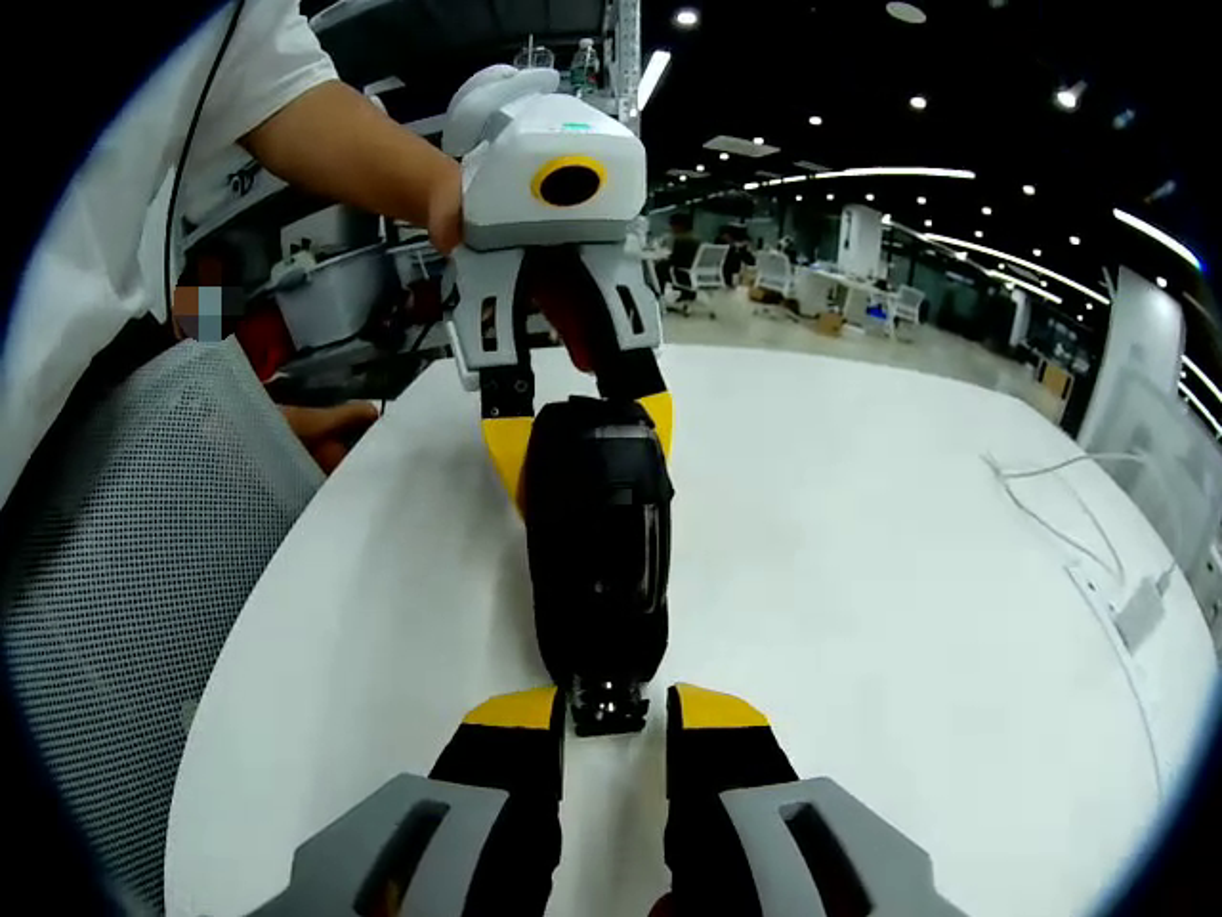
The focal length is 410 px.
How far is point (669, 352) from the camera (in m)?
0.453
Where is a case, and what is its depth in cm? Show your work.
Position in the image: (598, 537)
Endpoints: (529, 567), (669, 567)
Size in pixels = 669 - 529 = 140 px
True size ≈ 4.2 cm
Distance from the camera = focal length · true size / size in pixels = 410 · 4.2 / 140 = 12.3 cm
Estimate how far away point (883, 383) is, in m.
0.424
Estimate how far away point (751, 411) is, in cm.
32.2
